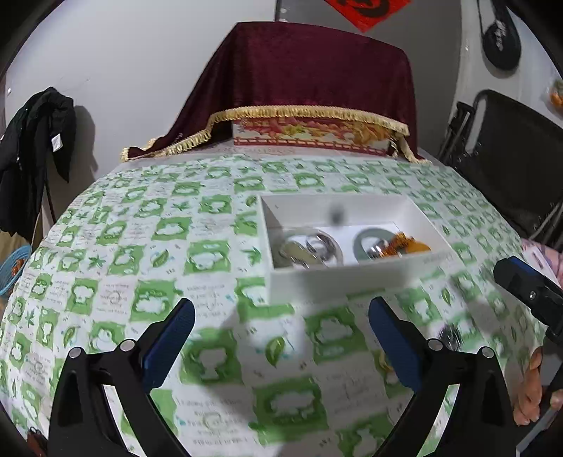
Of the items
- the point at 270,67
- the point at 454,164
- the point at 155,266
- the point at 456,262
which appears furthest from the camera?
the point at 454,164

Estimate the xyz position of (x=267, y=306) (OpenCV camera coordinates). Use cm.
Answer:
(-1.1, 5.4, 16.7)

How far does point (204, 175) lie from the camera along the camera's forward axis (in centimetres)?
32.8

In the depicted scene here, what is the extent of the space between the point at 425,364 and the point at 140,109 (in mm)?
897

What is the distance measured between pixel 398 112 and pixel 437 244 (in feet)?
1.298

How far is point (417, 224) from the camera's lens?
0.221 metres

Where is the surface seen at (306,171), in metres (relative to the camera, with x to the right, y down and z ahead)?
(0.041, -0.113, 0.350)

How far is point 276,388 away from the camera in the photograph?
0.118 m

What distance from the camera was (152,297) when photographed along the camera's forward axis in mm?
157

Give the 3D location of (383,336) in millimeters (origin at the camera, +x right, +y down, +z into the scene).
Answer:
(48, 47, 88)

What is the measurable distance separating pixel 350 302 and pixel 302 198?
0.361ft

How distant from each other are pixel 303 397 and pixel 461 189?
1.929 ft

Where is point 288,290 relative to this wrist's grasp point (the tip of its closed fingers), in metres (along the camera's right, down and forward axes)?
(0.005, 0.004, 0.026)

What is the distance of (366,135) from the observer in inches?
18.47

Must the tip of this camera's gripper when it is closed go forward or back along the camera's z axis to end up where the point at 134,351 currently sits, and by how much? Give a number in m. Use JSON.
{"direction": "back", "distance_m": 0.071}

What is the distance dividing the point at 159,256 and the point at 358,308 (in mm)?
193

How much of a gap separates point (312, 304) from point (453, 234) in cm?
26.2

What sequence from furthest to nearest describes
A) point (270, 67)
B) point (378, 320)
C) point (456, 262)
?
point (270, 67) → point (456, 262) → point (378, 320)

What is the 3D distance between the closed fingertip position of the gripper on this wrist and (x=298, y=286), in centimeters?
2.7

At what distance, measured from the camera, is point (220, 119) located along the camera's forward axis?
448 mm

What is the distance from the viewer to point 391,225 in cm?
25.9

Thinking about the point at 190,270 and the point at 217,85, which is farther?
the point at 217,85

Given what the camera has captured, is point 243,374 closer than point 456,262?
Yes

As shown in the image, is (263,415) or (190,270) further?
(190,270)

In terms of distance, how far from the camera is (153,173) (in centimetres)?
33.4

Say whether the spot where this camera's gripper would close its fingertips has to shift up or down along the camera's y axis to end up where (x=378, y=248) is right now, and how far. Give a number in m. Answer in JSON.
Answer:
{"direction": "up", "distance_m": 0.025}

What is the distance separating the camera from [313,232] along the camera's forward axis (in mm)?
228
